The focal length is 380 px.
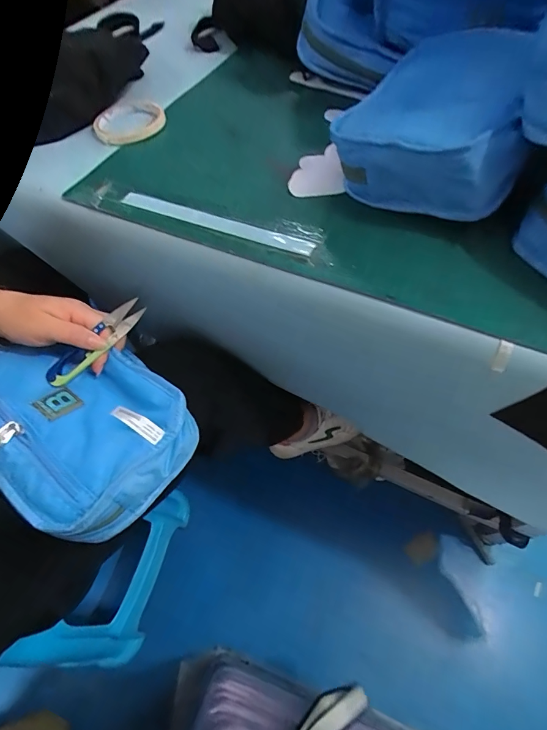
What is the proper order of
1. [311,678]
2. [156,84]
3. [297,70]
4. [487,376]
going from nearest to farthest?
[487,376], [297,70], [311,678], [156,84]

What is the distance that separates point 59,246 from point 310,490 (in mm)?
736

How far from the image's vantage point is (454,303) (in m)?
0.327

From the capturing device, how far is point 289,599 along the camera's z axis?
83.0cm

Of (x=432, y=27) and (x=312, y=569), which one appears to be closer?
(x=432, y=27)

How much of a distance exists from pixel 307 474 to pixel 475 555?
0.425 meters

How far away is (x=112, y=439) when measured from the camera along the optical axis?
349mm

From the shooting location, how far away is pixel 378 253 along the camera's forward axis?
14.45 inches

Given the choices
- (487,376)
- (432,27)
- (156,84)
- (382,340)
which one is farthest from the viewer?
(156,84)

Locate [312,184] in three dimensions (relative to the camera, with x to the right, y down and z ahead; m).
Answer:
(0.042, -0.193, 0.407)

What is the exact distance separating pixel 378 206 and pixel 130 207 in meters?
0.256

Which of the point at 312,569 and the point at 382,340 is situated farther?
the point at 312,569

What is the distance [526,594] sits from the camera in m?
0.845

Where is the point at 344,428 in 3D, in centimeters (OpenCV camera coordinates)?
(15.7, 14.0, 83.7)

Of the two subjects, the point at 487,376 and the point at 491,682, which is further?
the point at 491,682

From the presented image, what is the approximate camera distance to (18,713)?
0.721 meters

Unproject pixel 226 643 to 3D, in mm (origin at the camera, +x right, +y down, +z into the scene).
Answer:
(-100, 590, 804)

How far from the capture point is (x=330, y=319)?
0.381 meters

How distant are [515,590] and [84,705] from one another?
3.075ft

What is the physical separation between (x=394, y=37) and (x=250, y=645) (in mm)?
1041

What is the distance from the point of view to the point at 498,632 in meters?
0.815

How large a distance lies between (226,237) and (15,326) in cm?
22.0

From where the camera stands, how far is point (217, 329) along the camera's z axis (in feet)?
1.693
